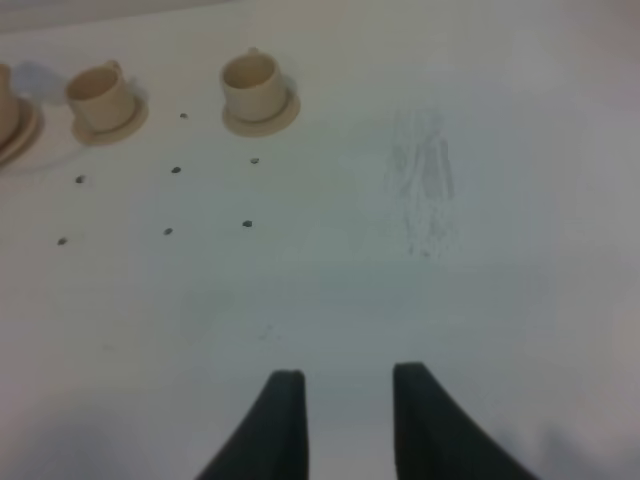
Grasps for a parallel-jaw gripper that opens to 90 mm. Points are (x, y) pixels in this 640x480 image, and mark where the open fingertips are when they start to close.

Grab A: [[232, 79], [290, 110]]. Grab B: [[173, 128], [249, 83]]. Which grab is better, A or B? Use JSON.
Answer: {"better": "A", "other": "finger_hits_object"}

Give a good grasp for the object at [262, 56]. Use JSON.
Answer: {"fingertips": [[216, 107], [297, 85]]}

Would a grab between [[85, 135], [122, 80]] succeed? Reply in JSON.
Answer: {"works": true}

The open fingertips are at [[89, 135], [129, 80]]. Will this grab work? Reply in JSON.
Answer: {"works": true}

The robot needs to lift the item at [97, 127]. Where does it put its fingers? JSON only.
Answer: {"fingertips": [[67, 126], [145, 91]]}

